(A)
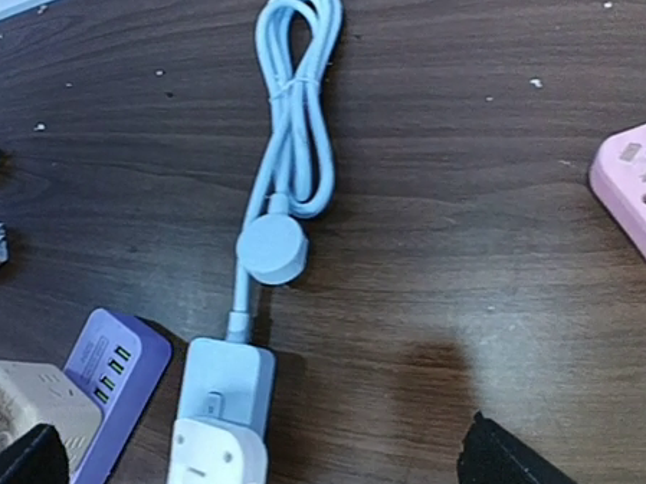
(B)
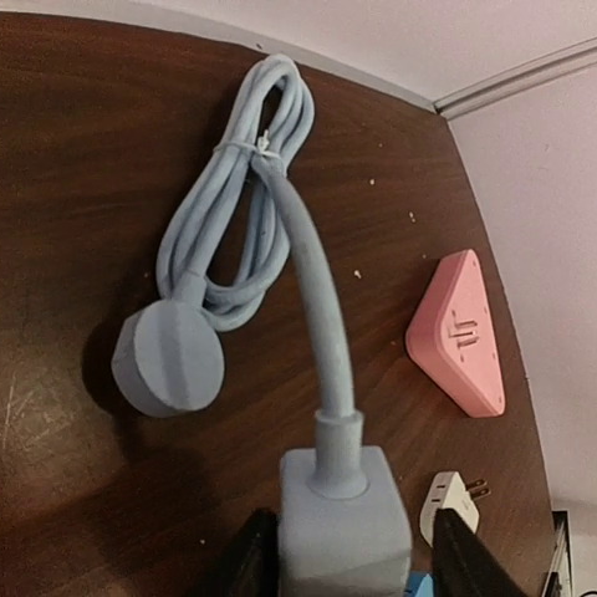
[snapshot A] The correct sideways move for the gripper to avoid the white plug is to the right.
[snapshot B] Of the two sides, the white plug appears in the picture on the right.
